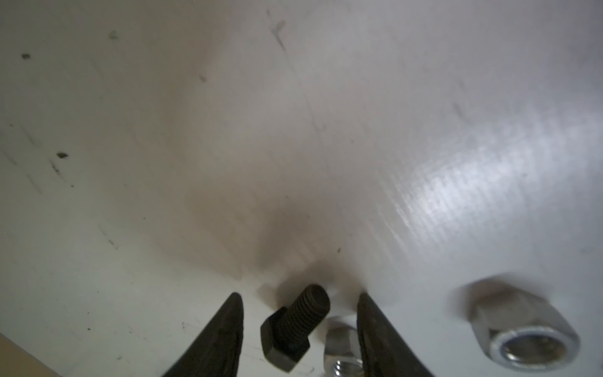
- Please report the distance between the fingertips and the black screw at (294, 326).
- Approx. 0.6 centimeters
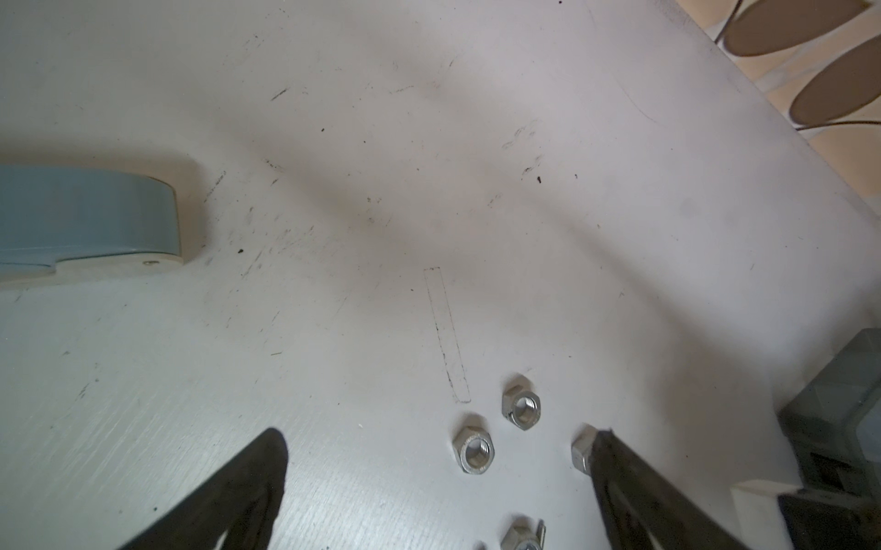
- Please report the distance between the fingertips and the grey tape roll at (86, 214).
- Approx. 16.6 centimeters
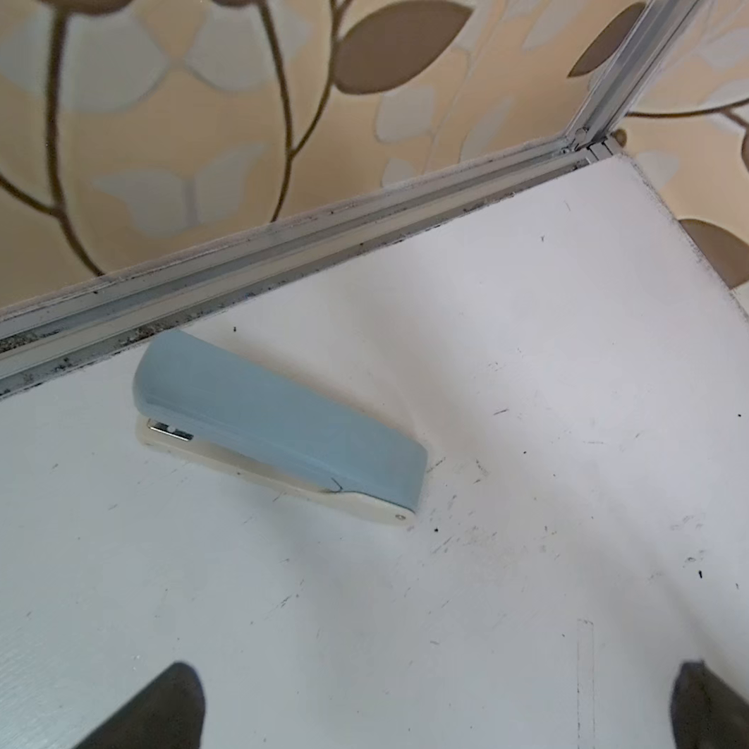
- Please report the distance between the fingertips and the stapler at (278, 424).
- Approx. 15.7 centimeters
